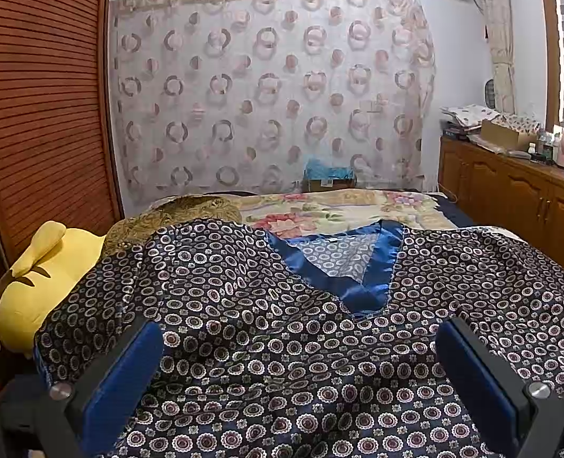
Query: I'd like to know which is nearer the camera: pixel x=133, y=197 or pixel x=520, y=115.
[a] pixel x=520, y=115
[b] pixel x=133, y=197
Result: a
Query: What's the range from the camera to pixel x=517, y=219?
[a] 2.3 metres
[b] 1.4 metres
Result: b
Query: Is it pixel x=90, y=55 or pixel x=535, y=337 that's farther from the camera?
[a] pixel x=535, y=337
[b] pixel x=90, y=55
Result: b
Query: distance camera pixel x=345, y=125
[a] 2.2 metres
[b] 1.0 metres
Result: a
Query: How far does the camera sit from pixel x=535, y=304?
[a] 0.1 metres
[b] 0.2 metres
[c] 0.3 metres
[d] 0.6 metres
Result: c
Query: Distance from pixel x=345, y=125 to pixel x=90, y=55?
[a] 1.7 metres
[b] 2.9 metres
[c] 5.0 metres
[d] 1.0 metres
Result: a
